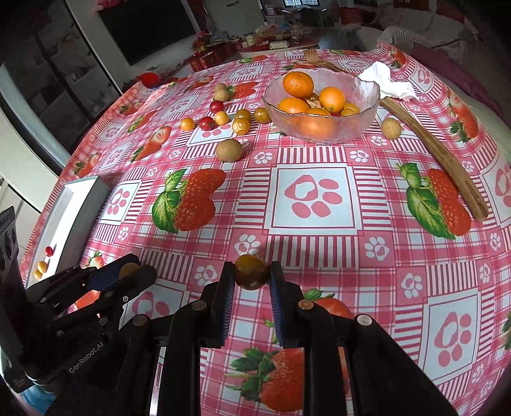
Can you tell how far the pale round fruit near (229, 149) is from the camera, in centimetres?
Around 18.5 centimetres.
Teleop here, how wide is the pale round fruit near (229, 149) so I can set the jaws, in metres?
Around 0.027 metres.
